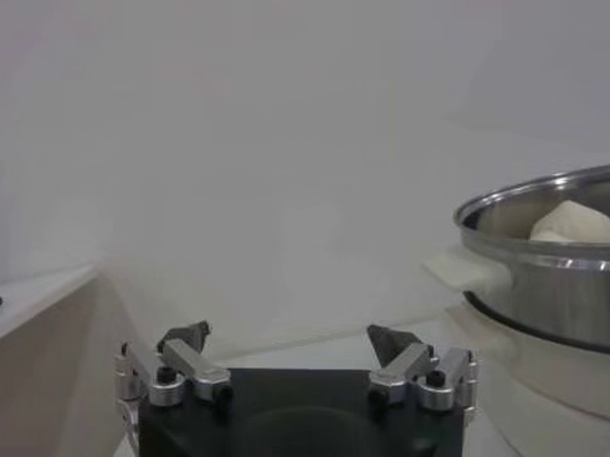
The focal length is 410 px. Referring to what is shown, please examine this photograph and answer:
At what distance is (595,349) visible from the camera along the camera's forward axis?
28.1 cm

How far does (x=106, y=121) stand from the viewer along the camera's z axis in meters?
0.634

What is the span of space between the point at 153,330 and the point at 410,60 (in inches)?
23.52

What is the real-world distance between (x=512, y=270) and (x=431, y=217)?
0.343m

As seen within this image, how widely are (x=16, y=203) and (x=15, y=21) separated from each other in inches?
11.39

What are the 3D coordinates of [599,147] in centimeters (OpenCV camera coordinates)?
(43.0, -11.9, 63.5)

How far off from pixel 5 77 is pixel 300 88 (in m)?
0.478

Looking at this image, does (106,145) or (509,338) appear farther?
(106,145)

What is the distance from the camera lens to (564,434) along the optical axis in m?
0.318

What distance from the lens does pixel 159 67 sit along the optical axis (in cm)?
62.1

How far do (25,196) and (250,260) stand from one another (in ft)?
1.305

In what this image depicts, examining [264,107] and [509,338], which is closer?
[509,338]

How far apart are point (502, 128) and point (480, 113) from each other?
4.0 centimetres

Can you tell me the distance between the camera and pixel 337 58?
2.023 ft

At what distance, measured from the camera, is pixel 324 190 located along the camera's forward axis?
64.5 centimetres

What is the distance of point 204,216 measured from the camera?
654 millimetres

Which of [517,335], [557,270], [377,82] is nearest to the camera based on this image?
[557,270]

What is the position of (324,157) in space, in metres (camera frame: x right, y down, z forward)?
(0.029, -0.110, 0.638)

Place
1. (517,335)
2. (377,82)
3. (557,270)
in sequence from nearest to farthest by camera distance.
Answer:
(557,270), (517,335), (377,82)

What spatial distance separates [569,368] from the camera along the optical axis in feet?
0.975

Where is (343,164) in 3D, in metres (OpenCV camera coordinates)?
(0.058, -0.098, 0.639)

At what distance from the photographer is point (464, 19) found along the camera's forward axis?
1.997ft

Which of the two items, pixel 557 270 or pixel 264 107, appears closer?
pixel 557 270
